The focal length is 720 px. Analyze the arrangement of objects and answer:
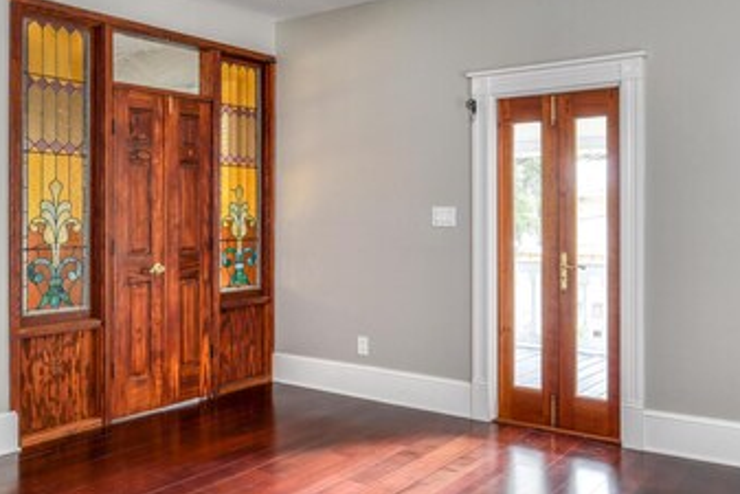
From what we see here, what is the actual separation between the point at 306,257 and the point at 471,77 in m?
1.90

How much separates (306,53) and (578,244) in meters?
2.61

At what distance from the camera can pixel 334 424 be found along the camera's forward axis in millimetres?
4590

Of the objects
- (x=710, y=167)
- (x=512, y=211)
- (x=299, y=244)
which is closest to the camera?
(x=710, y=167)

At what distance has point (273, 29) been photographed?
5706 millimetres

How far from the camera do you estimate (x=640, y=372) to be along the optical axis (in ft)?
13.2

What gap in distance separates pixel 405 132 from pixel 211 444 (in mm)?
2393

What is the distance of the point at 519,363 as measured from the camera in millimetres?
4577

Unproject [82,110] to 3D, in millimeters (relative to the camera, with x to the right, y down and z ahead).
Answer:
(-1790, -853, 4542)

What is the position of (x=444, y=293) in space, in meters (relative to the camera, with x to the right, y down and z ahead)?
(0.51, 0.31, 4.85)

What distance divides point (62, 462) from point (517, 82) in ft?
11.2

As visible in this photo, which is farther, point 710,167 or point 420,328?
point 420,328

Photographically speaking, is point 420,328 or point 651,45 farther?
point 420,328

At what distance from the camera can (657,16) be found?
3949 mm

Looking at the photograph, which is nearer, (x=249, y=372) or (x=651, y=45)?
(x=651, y=45)

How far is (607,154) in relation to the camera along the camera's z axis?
13.6 feet

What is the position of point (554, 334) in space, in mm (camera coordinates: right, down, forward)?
(1130, 533, 4378)

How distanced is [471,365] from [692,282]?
1.51 metres

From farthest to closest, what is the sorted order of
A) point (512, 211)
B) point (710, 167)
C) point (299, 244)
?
point (299, 244) → point (512, 211) → point (710, 167)

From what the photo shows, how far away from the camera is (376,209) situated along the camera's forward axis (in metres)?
5.18

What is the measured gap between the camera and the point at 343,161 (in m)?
5.35

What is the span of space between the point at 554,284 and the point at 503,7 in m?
1.77

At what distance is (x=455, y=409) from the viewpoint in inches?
189
